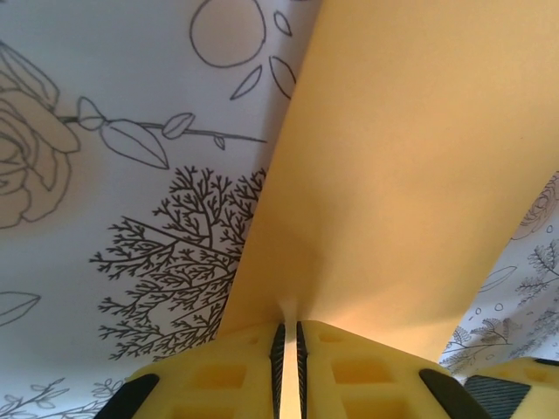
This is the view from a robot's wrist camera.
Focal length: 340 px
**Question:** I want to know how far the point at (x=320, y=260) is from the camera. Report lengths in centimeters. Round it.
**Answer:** 8 centimeters

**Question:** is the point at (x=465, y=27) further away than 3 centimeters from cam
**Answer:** yes

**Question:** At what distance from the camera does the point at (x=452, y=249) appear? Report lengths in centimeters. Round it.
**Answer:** 10 centimeters

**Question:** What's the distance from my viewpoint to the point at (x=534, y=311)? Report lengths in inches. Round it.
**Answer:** 6 inches

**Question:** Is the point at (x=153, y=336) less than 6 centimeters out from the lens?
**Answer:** no

